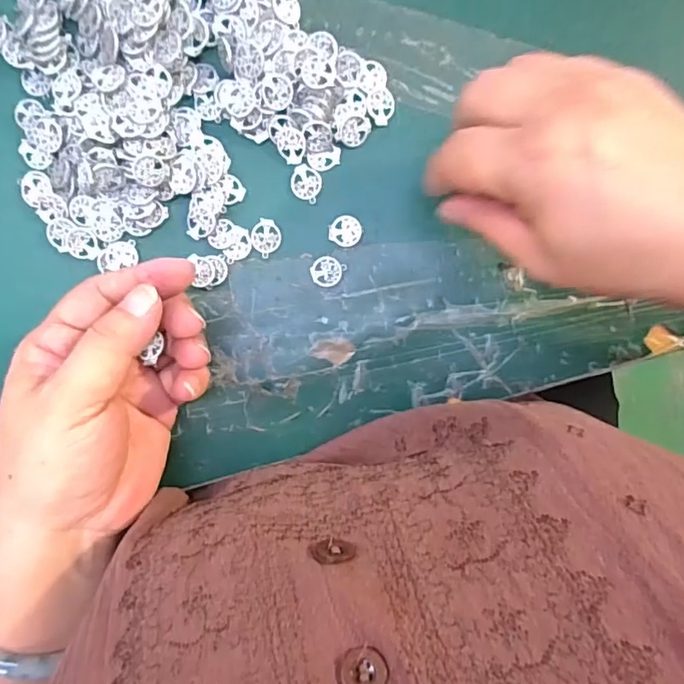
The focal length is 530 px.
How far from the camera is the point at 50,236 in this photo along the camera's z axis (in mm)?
261

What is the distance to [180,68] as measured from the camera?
26.0 centimetres

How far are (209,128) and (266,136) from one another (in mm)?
28

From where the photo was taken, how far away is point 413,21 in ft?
0.89

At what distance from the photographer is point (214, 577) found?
6.44 inches

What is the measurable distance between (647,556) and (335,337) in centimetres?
16.4

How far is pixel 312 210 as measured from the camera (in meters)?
0.27

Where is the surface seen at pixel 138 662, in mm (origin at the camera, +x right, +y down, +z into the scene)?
(-60, 95, 149)

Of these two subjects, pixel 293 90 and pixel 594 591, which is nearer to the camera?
pixel 594 591

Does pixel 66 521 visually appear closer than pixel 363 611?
No

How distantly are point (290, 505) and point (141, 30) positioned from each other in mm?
220

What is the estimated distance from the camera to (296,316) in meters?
0.27

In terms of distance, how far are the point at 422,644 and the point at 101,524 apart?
0.14 metres

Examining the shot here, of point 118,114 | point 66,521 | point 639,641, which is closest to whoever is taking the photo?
point 639,641

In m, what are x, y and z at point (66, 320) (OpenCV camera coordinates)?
(-0.114, -0.008, 0.216)

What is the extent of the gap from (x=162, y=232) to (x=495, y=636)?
0.23m

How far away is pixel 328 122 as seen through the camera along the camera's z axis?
0.863ft

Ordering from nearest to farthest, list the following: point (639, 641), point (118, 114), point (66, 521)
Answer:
point (639, 641)
point (66, 521)
point (118, 114)

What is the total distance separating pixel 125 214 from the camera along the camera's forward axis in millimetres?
262

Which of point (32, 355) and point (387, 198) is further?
point (387, 198)

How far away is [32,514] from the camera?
192 mm

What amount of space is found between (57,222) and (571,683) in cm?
27.8

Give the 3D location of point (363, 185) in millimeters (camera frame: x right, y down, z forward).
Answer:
(10, -77, 272)
